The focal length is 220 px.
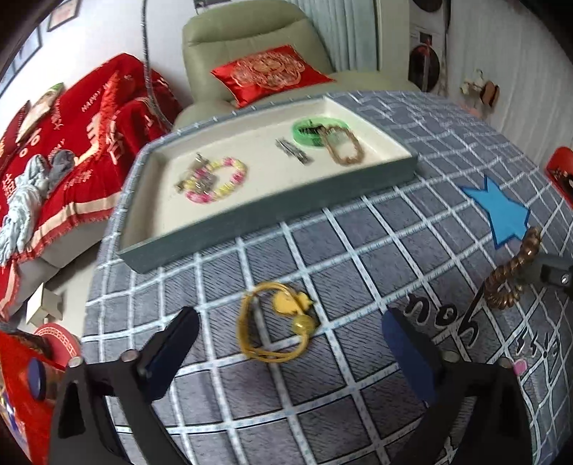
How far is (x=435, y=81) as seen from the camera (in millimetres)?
1336

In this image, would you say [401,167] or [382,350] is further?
[401,167]

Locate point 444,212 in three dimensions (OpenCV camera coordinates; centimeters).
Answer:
(14.4, -2.1, 16.6)

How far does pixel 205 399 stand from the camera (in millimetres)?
101

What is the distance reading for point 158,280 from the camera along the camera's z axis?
16.3 centimetres

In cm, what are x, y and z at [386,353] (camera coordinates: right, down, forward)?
(5.8, 7.0, 10.6)

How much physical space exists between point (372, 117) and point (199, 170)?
27.0 centimetres

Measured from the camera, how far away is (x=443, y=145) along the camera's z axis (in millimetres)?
241

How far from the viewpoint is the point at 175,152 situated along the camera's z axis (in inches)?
11.58

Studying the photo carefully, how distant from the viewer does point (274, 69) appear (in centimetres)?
74.3

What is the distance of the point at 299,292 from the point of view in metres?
0.141

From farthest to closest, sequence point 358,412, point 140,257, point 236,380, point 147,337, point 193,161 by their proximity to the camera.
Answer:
1. point 193,161
2. point 140,257
3. point 147,337
4. point 236,380
5. point 358,412

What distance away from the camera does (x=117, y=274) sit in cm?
17.2

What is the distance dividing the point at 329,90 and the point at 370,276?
30.82 inches

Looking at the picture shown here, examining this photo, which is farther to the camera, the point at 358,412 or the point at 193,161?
the point at 193,161

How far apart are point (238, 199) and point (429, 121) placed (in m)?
0.348

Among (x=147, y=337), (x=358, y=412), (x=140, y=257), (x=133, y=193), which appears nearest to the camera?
(x=358, y=412)

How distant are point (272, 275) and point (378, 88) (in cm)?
87.4

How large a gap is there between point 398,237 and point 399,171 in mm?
66

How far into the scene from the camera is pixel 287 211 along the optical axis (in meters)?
0.175

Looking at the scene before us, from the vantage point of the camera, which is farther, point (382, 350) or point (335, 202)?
point (335, 202)

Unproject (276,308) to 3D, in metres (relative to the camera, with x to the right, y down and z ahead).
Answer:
(-0.006, 0.047, 0.133)

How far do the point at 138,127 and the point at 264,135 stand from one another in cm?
65.2
